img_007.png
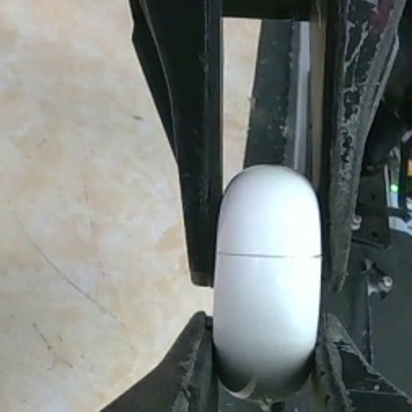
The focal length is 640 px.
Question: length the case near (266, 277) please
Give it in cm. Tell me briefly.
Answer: Roughly 4.6 centimeters.

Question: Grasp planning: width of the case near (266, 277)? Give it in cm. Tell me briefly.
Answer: roughly 2.1 centimeters

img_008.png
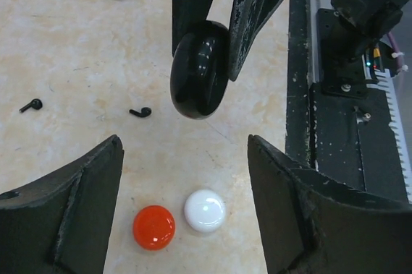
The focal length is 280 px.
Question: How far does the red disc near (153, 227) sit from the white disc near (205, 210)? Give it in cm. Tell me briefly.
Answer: The distance is about 6.2 centimeters.

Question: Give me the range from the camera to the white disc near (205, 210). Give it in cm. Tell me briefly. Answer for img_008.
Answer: The depth is 33.0 centimeters.

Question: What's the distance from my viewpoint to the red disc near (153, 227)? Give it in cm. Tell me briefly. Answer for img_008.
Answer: The camera is 32.0 centimeters from the red disc near (153, 227).

